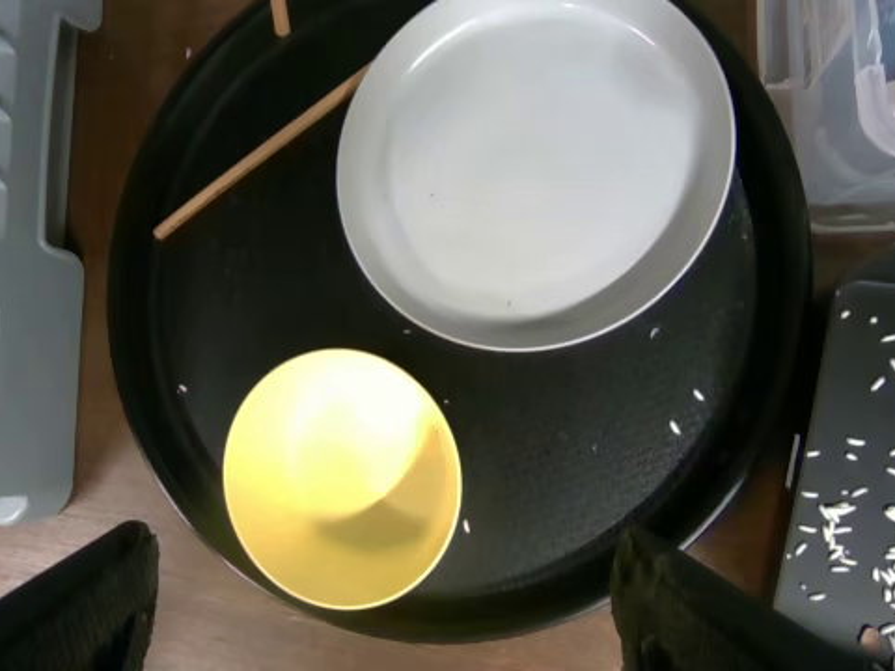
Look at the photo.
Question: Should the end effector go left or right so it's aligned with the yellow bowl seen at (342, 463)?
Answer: left

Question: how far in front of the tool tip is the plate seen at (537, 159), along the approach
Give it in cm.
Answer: approximately 24.2 cm

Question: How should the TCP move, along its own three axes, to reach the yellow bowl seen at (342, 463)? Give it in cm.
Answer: 2.2 cm left, 12.4 cm down, 19.1 cm forward

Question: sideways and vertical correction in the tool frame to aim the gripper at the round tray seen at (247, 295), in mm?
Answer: 81 mm left, 57 mm down

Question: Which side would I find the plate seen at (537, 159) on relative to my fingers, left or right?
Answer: right

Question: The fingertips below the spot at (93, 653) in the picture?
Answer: no

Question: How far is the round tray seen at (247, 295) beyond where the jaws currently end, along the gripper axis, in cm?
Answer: approximately 26.2 cm

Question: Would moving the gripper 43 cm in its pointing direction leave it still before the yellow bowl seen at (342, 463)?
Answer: no

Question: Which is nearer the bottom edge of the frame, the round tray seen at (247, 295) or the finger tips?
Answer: the finger tips

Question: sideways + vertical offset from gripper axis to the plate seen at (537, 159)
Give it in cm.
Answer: 7.8 cm right, 2.5 cm up

